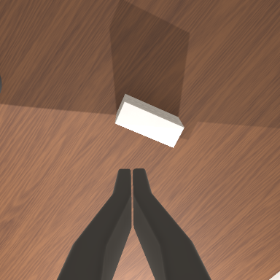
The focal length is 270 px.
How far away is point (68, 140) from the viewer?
489 mm

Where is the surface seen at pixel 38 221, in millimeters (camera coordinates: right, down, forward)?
(-207, 167, 551)

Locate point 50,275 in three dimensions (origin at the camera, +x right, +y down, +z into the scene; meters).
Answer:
(-0.200, 0.303, 0.604)

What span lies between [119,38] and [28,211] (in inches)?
14.79

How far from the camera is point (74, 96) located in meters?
0.461

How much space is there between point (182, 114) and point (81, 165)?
21.0cm

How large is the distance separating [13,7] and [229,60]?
34.8 cm

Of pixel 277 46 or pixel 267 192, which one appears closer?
pixel 277 46

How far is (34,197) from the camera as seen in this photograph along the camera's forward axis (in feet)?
1.738

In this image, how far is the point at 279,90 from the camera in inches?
18.46

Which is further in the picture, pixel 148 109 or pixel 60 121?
pixel 60 121

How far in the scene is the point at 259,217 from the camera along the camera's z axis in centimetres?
56.4

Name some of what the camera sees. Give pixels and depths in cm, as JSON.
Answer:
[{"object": "block", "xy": [148, 121], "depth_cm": 42.1}]

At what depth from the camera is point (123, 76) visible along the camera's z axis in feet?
1.480

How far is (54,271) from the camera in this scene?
0.600m

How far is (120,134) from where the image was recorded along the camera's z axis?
1.602 ft

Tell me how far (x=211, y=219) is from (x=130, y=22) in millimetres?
406
